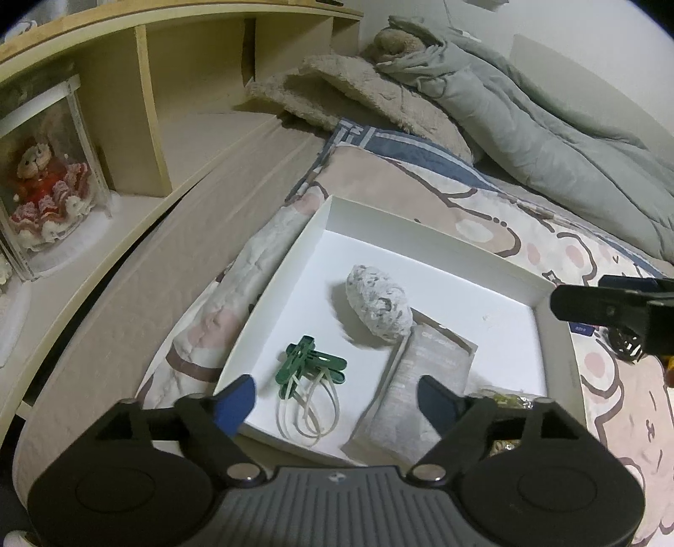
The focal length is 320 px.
- Give the 3D distance separating point column 241, row 318 and point column 296, row 82.
- about 57.1 cm
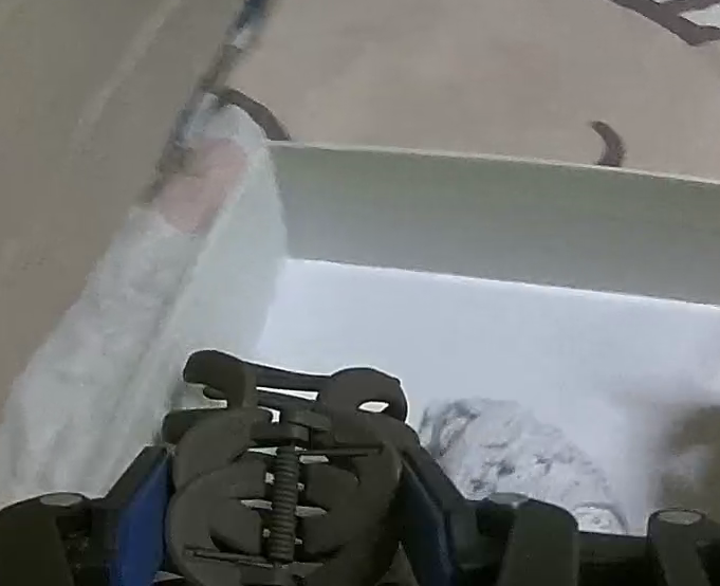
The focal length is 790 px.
- Give the 3D distance separating point column 143, row 165 and point column 509, row 238.
- about 18.0 cm
